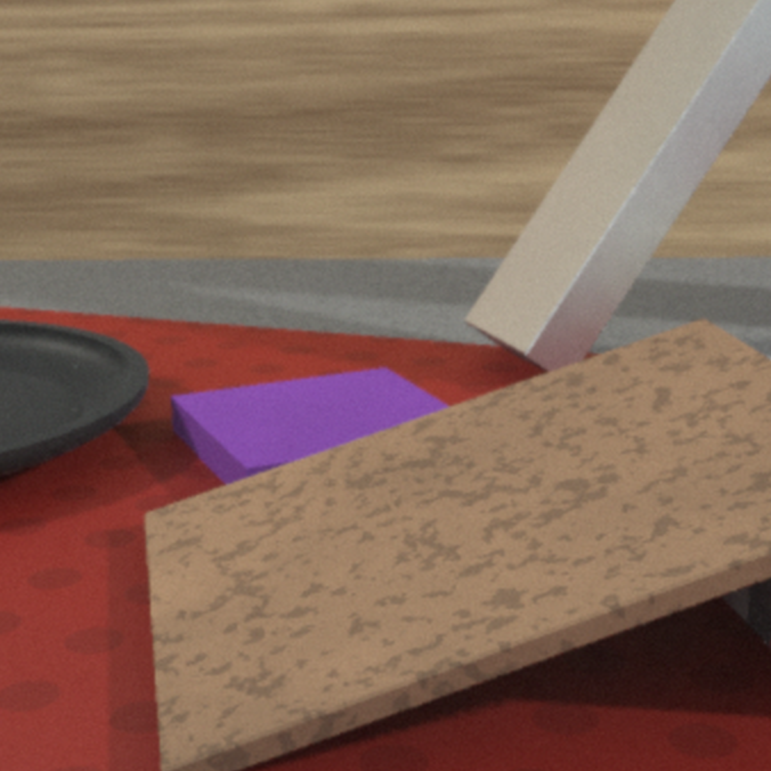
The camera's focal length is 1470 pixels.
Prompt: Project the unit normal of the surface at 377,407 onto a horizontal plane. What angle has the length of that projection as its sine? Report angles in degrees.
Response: 0

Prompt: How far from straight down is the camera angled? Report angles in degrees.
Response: 73

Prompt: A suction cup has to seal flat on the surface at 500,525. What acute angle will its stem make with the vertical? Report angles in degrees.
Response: 16

